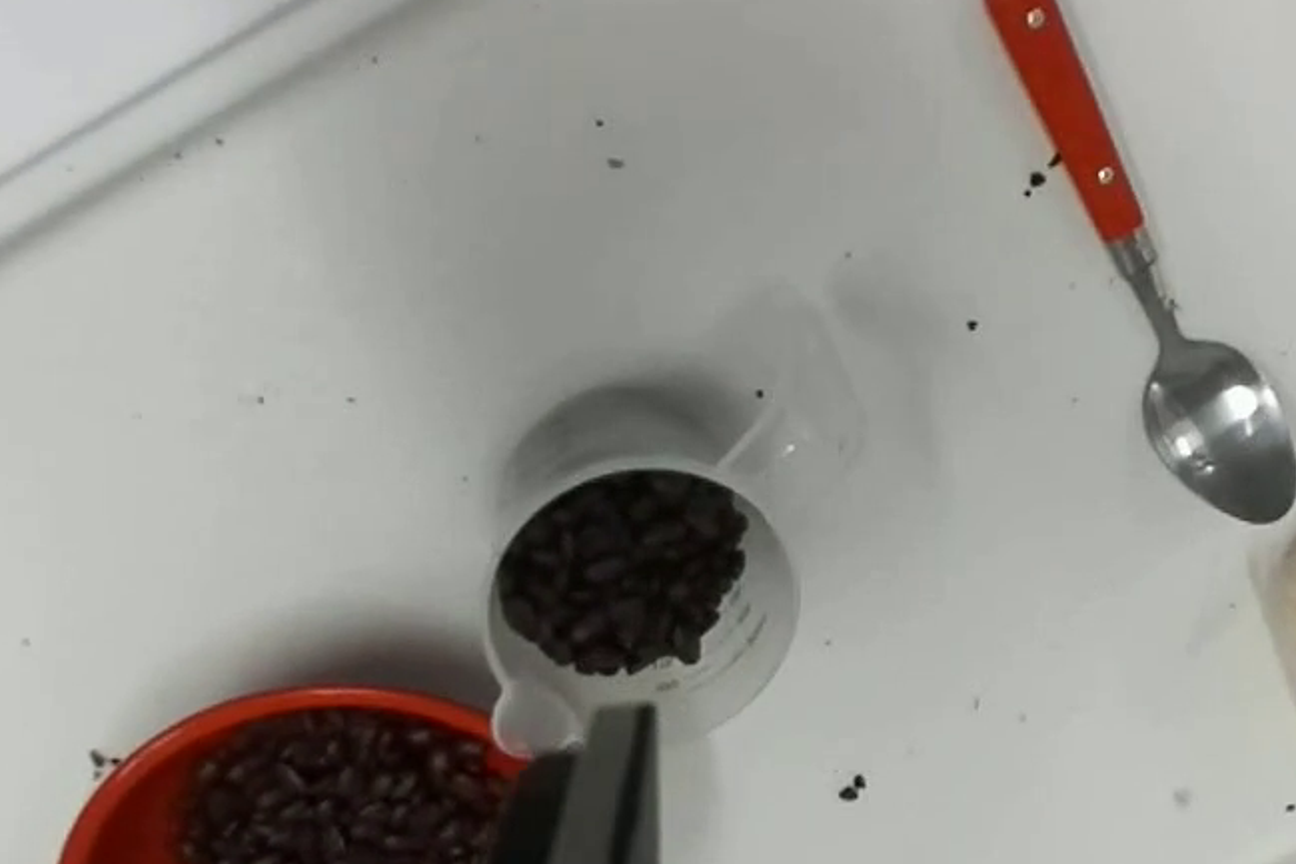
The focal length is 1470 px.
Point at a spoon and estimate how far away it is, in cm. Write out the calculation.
Position in the image: (1215, 418)
Edges: (986, 7), (1269, 521)
Size in pixels = √((1269 - 986)² + (521 - 7)²) = 587 px
Actual size ≈ 18.7 cm
Distance = focal length · actual size / size in pixels = 1470 · 18.7 / 587 = 46.8 cm
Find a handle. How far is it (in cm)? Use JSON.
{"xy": [1027, 18], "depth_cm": 41.0}
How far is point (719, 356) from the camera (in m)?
0.446
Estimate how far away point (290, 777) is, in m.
0.460
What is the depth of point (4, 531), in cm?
42.9
